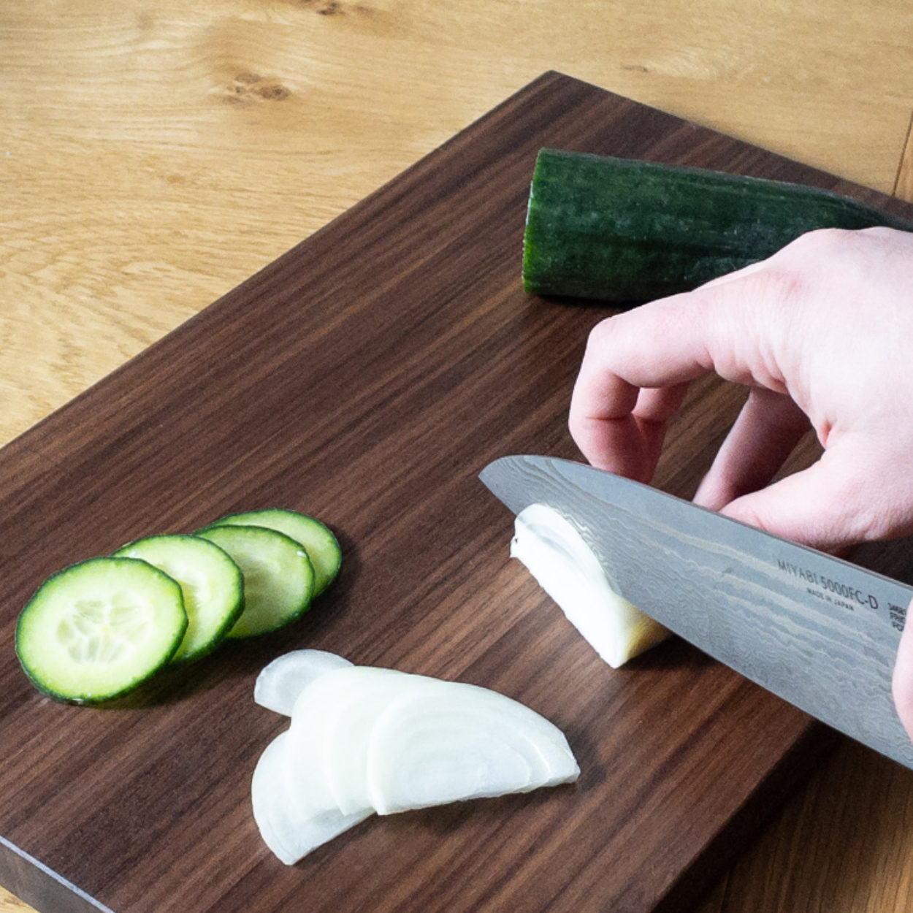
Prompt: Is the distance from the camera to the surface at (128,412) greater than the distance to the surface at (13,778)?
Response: yes

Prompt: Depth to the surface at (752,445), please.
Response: roughly 22.0 inches

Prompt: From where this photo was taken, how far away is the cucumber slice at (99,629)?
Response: roughly 20.6 inches

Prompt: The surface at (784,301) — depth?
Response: roughly 19.4 inches

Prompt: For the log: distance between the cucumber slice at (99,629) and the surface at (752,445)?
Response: roughly 7.5 inches

